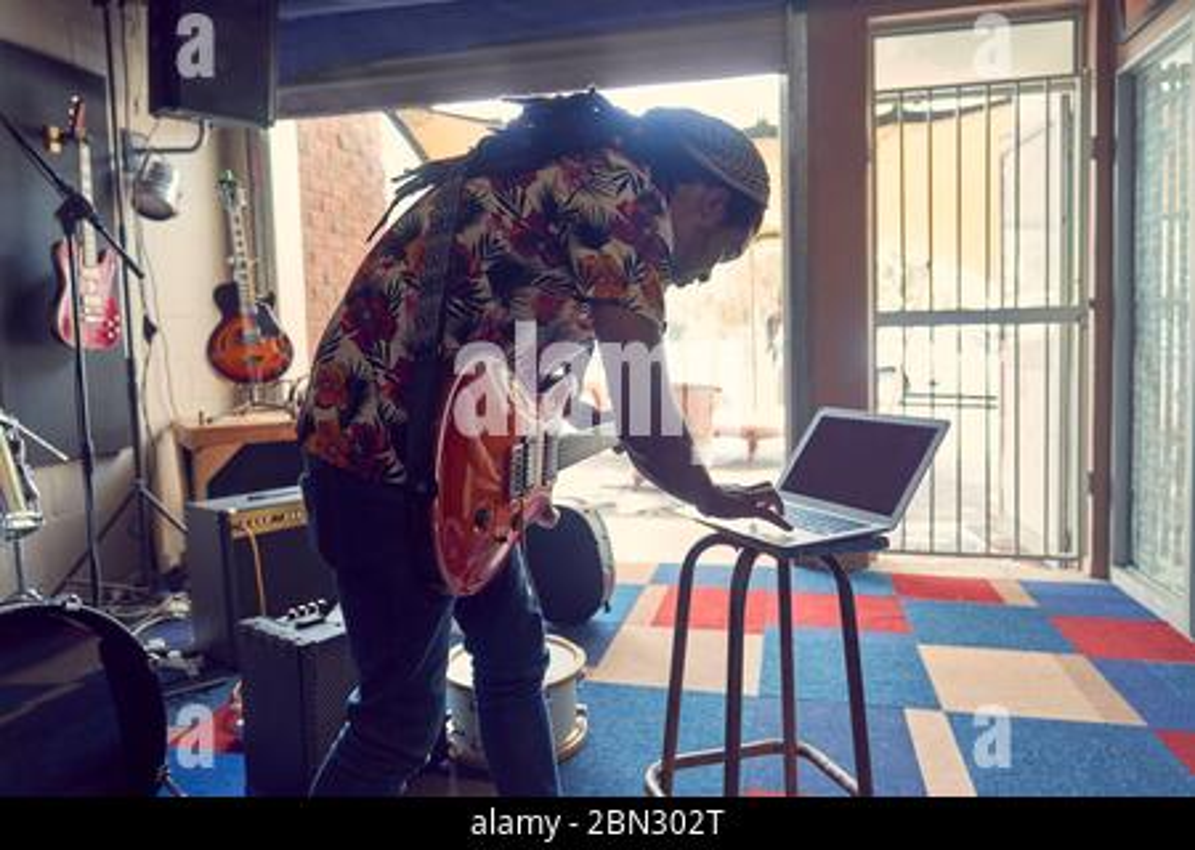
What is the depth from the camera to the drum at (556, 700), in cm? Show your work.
Edges: (447, 706), (586, 707)
Real size across the view ≈ 30.6 cm
Size in pixels = √((586 - 447)² + (707 - 706)²) = 139 px
Focal length ≈ 920 px
Depth = focal length × real size / size in pixels = 920 × 30.6 / 139 = 202.5 cm
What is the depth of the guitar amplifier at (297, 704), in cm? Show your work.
Edges: (293, 621), (302, 796)
Real size across the view ≈ 34.2 cm
Size in pixels = √((302 - 293)² + (796 - 621)²) = 175 px
Depth = focal length × real size / size in pixels = 920 × 34.2 / 175 = 179.8 cm
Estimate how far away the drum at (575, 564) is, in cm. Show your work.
Edges: (569, 500), (569, 627)
Real size across the view ≈ 39.1 cm
Size in pixels = 627 - 500 = 127 px
Depth = focal length × real size / size in pixels = 920 × 39.1 / 127 = 283.2 cm
